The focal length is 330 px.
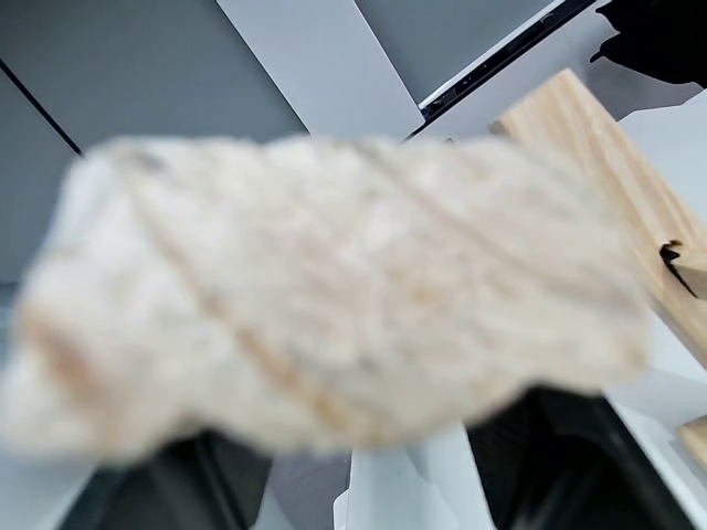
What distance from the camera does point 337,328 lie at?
6.4 cm

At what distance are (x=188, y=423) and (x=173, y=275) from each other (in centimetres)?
2.7

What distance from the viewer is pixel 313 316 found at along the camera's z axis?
64 mm

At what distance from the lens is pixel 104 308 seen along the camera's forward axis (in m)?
0.061

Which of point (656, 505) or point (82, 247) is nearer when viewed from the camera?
point (656, 505)

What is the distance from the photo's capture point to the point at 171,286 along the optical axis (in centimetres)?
6.3

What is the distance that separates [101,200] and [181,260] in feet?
0.096

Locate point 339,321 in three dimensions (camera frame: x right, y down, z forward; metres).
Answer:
(-0.004, 0.008, 0.065)

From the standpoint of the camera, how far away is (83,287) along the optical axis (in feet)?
0.207

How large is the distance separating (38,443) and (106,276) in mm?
30

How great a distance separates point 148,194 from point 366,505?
13.36 inches

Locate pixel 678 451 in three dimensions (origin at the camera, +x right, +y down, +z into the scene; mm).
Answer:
(199, 106, 204)

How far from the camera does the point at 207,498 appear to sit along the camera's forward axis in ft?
0.205

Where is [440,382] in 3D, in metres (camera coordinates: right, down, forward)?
(0.016, 0.020, 0.065)

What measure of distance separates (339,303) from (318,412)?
21 millimetres

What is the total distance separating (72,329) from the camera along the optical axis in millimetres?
59

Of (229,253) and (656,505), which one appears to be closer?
(656,505)

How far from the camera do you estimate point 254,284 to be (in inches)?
2.54

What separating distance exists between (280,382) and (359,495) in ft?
1.092

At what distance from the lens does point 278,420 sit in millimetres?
61
